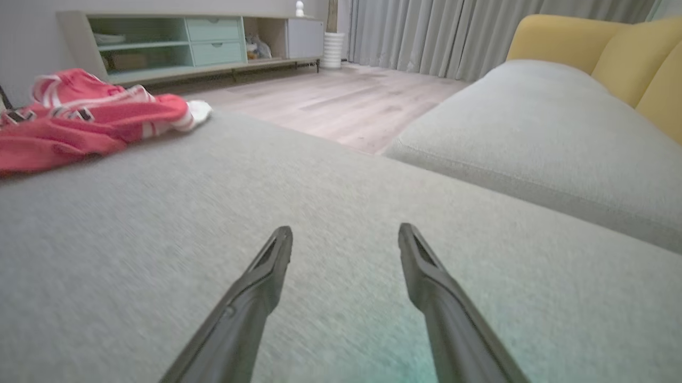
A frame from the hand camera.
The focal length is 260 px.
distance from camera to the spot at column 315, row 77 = 2.7 m
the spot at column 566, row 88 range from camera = 0.8 m
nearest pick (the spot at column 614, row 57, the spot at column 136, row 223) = the spot at column 136, row 223
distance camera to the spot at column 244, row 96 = 1.9 m
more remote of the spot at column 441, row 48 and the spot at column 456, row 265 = the spot at column 441, row 48
